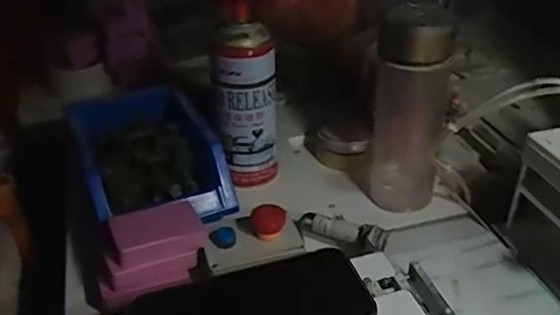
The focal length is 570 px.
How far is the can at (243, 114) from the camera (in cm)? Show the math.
Endpoints: (241, 22), (245, 187)
Actual size ≈ 16.6 cm
Apparent size = √((245 − 241)² + (187 − 22)²) = 165 px
Distance from the camera = focal length × actual size / apparent size = 570 × 16.6 / 165 = 57.3 cm
